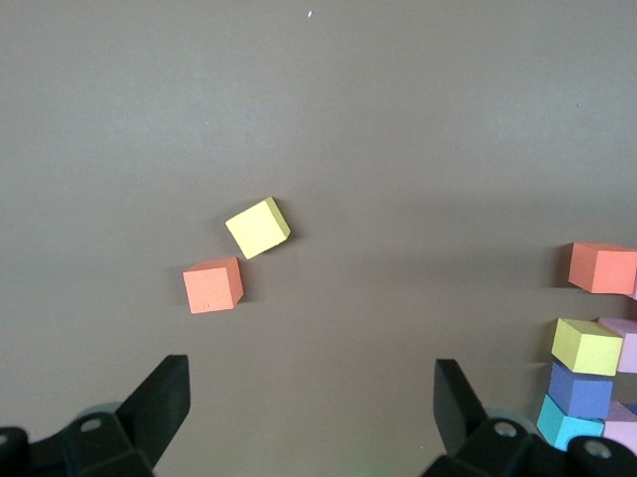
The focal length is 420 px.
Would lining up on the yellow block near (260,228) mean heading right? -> No.
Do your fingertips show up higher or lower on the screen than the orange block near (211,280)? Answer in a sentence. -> In the picture, the fingertips appear lower than the orange block near (211,280).
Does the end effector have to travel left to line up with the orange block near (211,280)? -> Yes.
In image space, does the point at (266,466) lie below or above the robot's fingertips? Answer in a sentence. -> The point at (266,466) appears below the robot's fingertips in the image.
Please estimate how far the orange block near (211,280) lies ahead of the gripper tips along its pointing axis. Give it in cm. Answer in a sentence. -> Along the gripper's pointing direction, the orange block near (211,280) lies ahead of the fingertips by 39.9 centimetres.
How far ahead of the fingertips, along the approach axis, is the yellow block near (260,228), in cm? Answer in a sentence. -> Measured along the approach axis, the fingertips are short of the yellow block near (260,228) by 39.7 centimetres.
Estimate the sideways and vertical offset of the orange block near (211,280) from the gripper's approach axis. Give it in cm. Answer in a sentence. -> In the gripper frame, pointing the fingers straight at the orange block near (211,280) calls for a shift of 16.3 centimetres to the left and 5.1 centimetres down.
